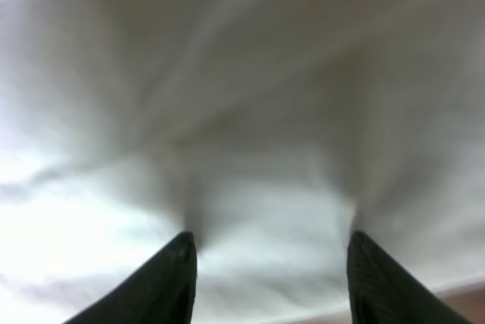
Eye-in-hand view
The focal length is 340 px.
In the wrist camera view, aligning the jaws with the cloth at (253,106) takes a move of 4 millimeters to the left and 42 millimeters up.
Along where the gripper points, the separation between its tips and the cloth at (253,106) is 8 millimeters.
